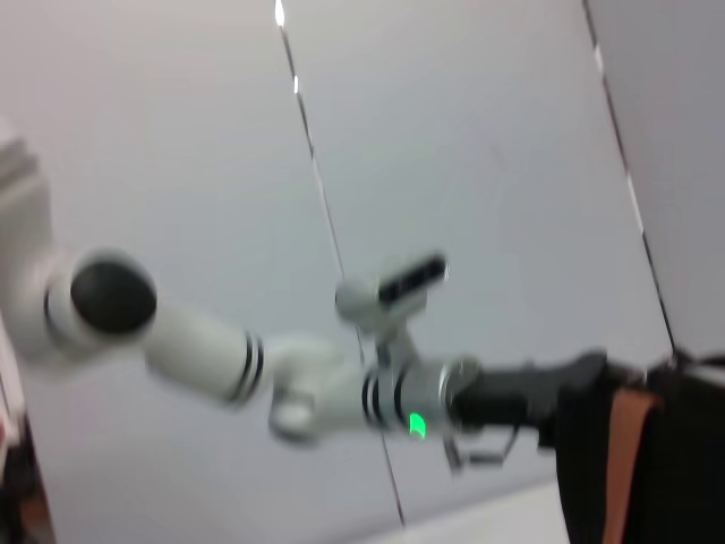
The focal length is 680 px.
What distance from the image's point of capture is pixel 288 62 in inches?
34.14

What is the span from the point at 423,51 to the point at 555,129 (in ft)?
0.664

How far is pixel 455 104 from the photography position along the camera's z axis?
0.895 meters

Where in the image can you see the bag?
(691, 455)

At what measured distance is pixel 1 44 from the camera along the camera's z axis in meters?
0.810

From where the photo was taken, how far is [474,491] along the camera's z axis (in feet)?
2.847

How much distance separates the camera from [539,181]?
90.5 centimetres

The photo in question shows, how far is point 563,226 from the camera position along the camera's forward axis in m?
0.907

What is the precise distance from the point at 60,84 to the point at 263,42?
24.6cm

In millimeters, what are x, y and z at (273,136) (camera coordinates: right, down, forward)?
(-121, -172, 861)

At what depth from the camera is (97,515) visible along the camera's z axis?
0.818m

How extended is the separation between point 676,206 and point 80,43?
0.754 meters

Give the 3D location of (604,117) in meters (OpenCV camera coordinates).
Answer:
(0.311, -0.208, 0.920)

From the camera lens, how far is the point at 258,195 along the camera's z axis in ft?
2.802

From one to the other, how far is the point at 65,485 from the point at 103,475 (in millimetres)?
45
